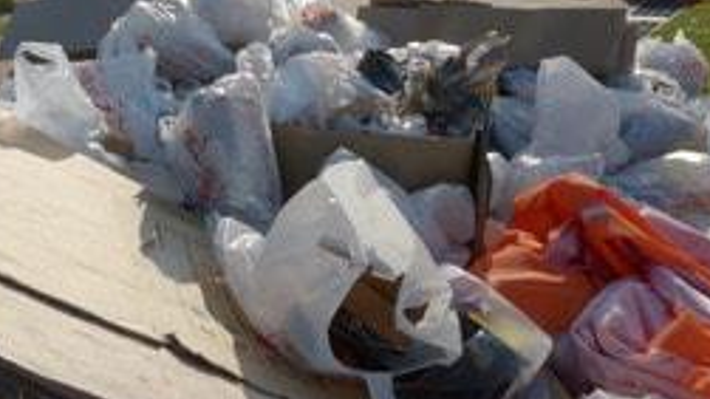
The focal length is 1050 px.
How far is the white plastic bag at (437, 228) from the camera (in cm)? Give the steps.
Edges: (444, 183), (444, 262)
Real size ≈ 19.2 cm
Apparent size = 262 - 183 = 79 px
Depth = focal length × real size / apparent size = 1050 × 19.2 / 79 = 255.2 cm
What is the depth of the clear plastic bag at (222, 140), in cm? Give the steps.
Edges: (244, 71), (245, 223)
Real size ≈ 37.4 cm
Apparent size = √((245 - 244)² + (223 - 71)²) = 152 px
Depth = focal length × real size / apparent size = 1050 × 37.4 / 152 = 258.4 cm
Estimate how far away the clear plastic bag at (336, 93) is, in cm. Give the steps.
Edges: (267, 101), (392, 101)
Real size ≈ 33.0 cm
Apparent size = 392 - 267 = 125 px
Depth = focal length × real size / apparent size = 1050 × 33.0 / 125 = 277.2 cm
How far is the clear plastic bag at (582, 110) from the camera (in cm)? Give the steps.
Edges: (566, 57), (566, 157)
Real size ≈ 28.6 cm
Apparent size = 157 - 57 = 100 px
Depth = focal length × real size / apparent size = 1050 × 28.6 / 100 = 300.3 cm
